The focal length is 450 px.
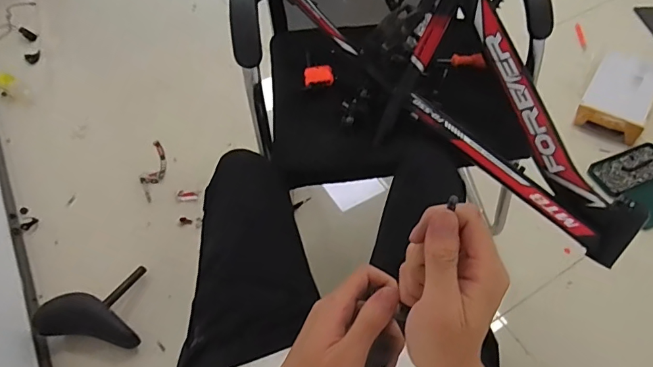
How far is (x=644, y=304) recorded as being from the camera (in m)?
1.026

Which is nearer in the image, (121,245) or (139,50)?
(121,245)

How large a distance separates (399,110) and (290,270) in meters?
0.372

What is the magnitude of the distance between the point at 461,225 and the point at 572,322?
974 millimetres

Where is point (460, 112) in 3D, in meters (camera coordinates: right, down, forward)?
(0.306, -0.160, 1.011)

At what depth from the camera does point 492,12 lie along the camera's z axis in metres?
0.751

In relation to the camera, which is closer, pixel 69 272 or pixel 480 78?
pixel 480 78

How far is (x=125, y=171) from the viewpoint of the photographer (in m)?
1.445

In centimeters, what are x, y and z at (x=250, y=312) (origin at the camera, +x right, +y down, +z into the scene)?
(-8.9, 15.5, 55.3)

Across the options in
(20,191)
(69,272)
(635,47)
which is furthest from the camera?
(635,47)

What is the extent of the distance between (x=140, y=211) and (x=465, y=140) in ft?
3.197

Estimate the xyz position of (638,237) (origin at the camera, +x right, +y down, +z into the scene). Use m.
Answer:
(0.829, 0.144, 1.123)

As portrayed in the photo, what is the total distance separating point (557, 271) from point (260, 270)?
0.916 m

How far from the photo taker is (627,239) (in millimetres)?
711

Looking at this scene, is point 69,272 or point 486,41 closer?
point 486,41

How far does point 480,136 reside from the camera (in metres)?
1.010

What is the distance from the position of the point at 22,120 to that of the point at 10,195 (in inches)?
15.45

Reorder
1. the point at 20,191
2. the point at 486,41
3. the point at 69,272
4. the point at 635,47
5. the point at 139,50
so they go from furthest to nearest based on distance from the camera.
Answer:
the point at 139,50
the point at 635,47
the point at 20,191
the point at 69,272
the point at 486,41

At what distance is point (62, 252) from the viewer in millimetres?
1300

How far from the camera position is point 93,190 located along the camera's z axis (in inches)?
56.03

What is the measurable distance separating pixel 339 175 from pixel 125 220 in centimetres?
78.6

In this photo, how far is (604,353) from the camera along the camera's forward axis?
98.5 centimetres

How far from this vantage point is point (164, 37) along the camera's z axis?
208.2 centimetres
